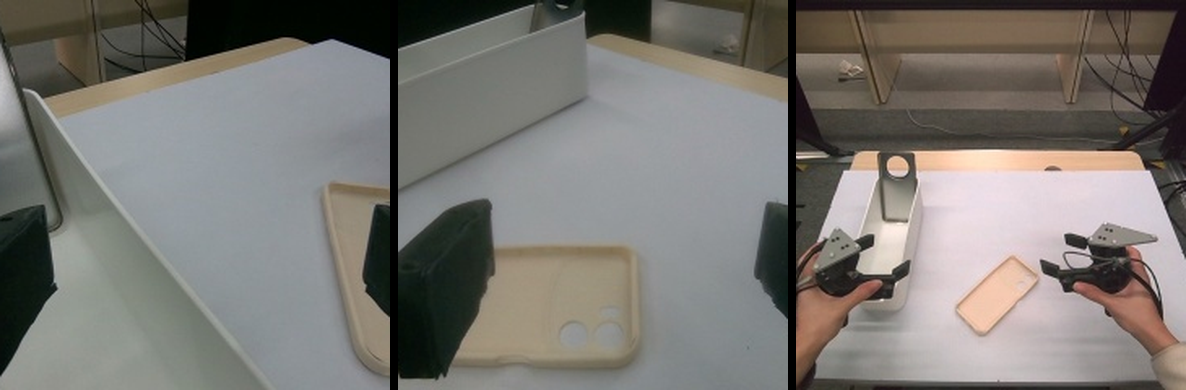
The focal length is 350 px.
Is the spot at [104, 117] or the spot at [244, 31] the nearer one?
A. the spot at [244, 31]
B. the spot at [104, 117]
B
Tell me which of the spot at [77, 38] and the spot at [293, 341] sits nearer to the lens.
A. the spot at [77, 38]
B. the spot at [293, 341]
B
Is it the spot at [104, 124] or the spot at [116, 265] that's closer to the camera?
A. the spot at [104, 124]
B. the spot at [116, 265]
B
